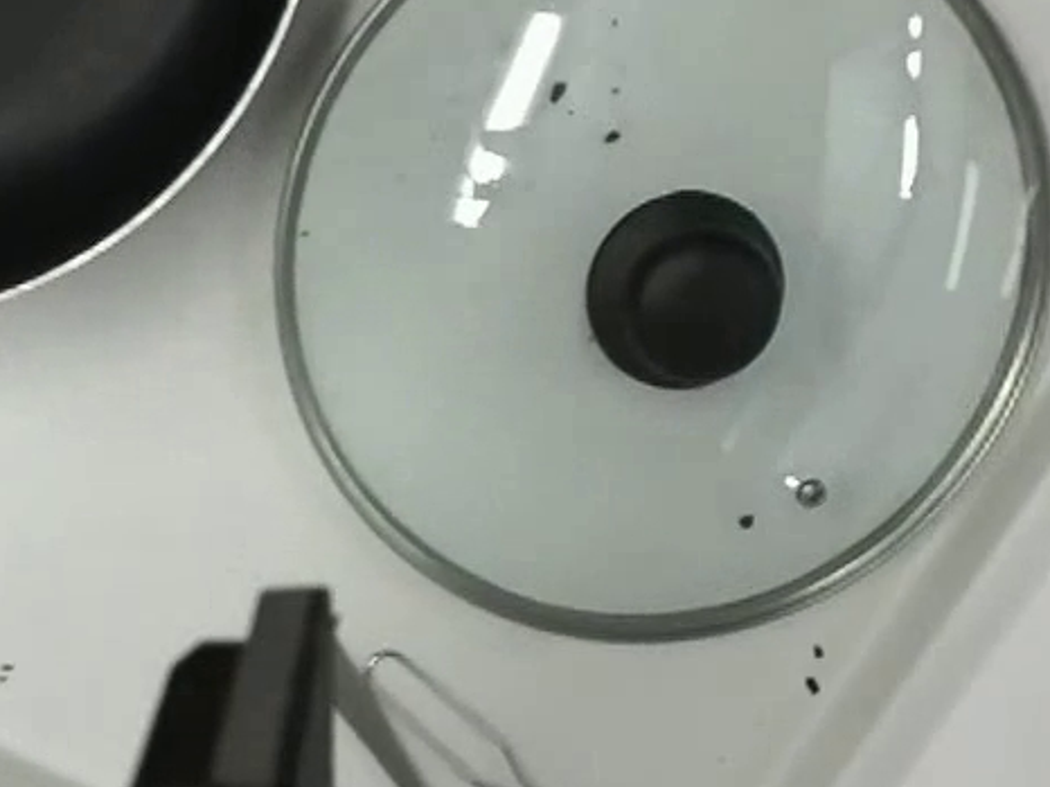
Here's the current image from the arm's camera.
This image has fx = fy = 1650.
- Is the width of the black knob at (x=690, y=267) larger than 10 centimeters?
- No.
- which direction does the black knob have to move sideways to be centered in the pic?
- Left.
